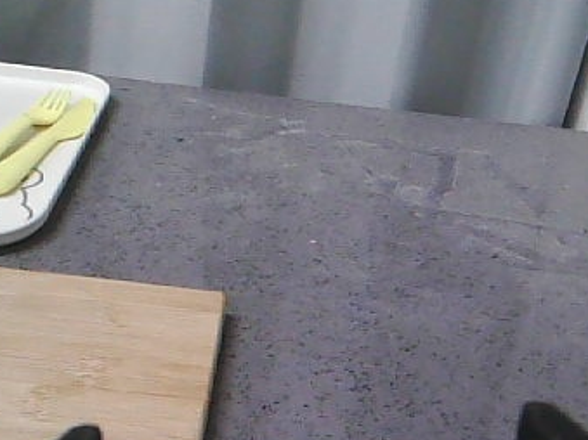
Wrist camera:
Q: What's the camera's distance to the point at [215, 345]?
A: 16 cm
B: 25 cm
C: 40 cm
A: C
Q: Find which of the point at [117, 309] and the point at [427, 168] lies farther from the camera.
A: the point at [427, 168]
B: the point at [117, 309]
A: A
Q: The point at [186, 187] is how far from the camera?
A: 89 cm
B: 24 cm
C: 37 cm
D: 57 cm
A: D
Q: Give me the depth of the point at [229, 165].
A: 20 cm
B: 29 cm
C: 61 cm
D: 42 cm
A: C
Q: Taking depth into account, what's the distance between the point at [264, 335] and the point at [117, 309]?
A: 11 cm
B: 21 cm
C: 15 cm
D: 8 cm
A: D
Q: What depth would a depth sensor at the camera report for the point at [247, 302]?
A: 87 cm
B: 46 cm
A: B
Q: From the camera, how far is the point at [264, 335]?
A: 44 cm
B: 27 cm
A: A
